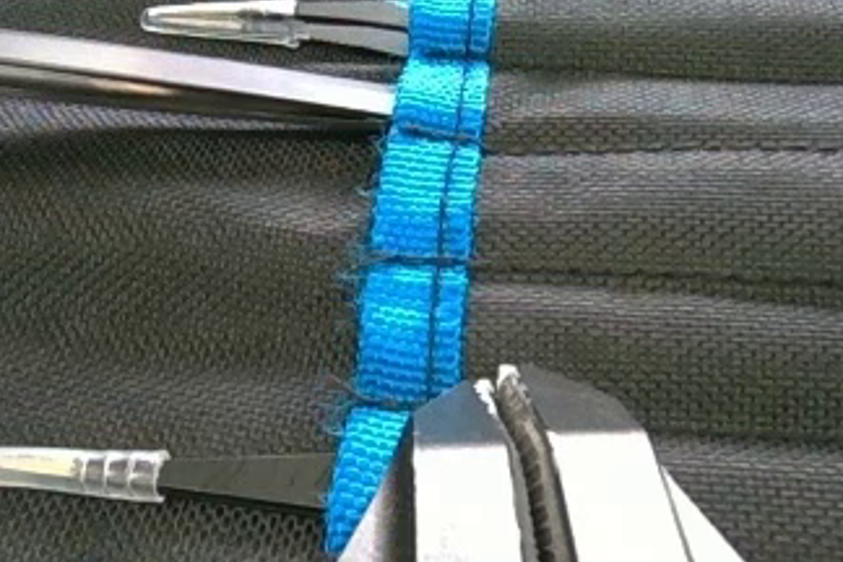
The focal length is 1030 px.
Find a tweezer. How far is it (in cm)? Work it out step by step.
Position in the image: (284, 24)
Edges: (141, 22), (406, 28)
Span in pixels = √((406 - 141)² + (28 - 22)²) = 265 px
Actual span ≈ 4.6 cm
Depth = focal length × actual span / span in pixels = 1030 × 4.6 / 265 = 17.9 cm
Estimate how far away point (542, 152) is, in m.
0.147
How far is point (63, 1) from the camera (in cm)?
17.9
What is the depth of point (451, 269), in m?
0.133
